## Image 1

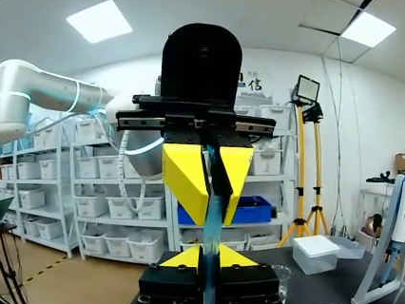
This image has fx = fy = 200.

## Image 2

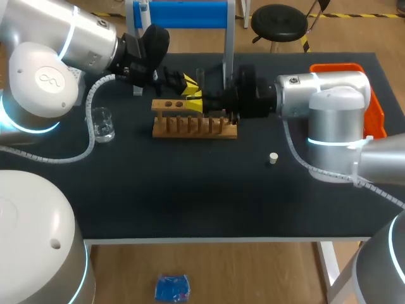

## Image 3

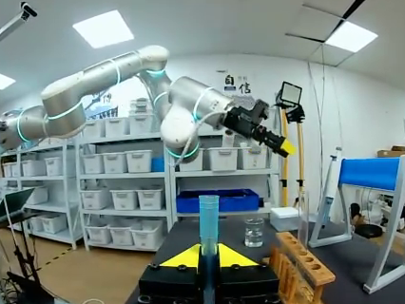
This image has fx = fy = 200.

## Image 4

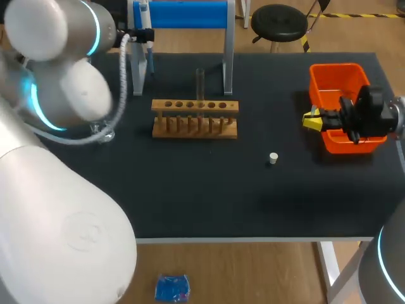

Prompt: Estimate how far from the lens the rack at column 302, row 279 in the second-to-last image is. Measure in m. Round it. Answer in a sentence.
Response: I'd say 0.3 m.

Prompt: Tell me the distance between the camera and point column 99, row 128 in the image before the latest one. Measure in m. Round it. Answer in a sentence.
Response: The camera is 2.1 m from point column 99, row 128 in the image before the latest one.

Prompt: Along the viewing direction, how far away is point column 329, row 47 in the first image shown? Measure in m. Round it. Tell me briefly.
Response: Roughly 2.0 m from the viewpoint.

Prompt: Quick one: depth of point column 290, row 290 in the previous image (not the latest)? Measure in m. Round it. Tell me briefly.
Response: 0.3 m from the camera.

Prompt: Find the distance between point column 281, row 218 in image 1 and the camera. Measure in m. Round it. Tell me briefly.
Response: Looks like 1.8 m.

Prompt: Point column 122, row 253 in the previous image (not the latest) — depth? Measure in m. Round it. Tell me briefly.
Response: 2.0 m from the camera.

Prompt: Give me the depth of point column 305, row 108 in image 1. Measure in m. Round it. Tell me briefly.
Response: 1.9 m.

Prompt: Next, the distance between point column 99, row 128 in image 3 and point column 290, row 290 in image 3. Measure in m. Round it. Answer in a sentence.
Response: It comes to 2.4 m.

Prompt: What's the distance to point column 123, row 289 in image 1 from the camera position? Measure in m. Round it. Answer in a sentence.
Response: Point column 123, row 289 in image 1 sits about 1.3 m away.

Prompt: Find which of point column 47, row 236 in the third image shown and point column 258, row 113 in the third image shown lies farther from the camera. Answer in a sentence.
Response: My answer is point column 47, row 236 in the third image shown.

